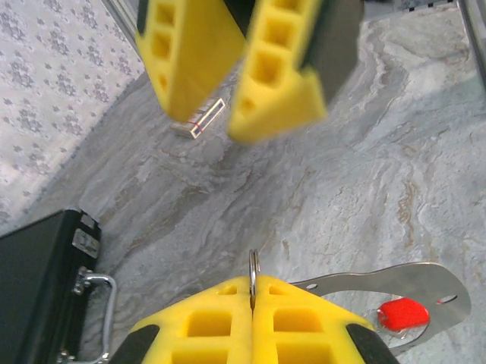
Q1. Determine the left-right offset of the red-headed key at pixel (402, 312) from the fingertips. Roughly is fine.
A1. right by 12 centimeters

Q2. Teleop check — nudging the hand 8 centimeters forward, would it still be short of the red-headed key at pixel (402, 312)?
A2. yes

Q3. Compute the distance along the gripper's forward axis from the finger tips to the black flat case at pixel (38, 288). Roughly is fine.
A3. around 16 centimeters

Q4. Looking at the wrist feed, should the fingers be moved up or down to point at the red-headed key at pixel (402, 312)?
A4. down

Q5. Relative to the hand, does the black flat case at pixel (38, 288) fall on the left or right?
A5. left

